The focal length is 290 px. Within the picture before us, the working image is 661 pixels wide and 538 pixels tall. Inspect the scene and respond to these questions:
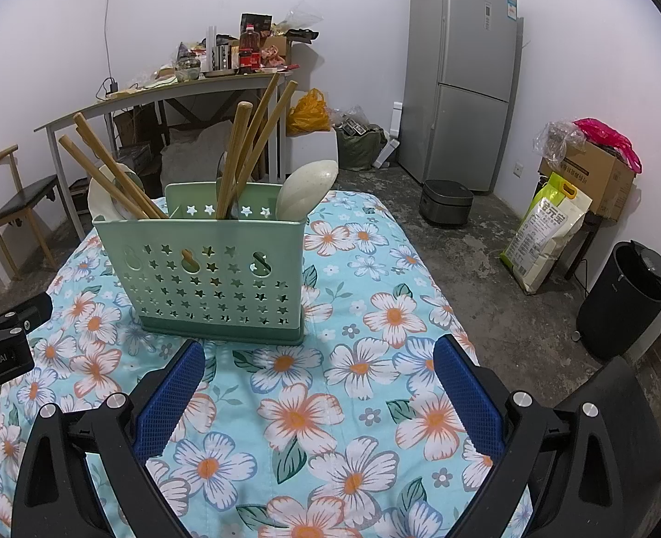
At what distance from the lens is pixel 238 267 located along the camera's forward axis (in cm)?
21.7

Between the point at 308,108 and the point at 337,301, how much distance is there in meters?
1.805

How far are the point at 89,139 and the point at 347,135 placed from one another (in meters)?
1.921

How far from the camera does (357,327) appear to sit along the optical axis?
0.291 m

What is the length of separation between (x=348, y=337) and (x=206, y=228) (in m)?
0.173

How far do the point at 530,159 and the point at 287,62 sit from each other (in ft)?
5.939

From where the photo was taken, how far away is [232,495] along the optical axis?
154 millimetres

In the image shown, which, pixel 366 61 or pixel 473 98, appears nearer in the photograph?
pixel 473 98

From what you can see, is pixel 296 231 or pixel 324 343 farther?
pixel 324 343

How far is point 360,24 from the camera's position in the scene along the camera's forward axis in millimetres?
1556

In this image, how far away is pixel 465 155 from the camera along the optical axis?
1.720m

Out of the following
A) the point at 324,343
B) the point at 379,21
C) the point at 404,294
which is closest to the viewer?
the point at 324,343

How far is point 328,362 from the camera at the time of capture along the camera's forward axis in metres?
0.259

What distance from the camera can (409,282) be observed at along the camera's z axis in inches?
13.75

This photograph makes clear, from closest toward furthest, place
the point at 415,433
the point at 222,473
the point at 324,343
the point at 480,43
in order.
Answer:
1. the point at 222,473
2. the point at 415,433
3. the point at 324,343
4. the point at 480,43

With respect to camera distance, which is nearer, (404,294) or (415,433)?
(415,433)

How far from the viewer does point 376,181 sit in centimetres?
192.0

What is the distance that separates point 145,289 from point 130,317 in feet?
0.242

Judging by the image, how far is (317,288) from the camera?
33.0cm

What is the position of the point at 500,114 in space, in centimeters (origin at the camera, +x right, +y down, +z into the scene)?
(121.6, -107.4, 152.8)

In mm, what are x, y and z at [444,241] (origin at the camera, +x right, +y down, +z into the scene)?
(592, -141, 1387)

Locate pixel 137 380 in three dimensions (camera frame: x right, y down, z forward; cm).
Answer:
(-18.0, 10.6, 20.7)

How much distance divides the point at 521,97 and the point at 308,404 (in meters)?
2.265
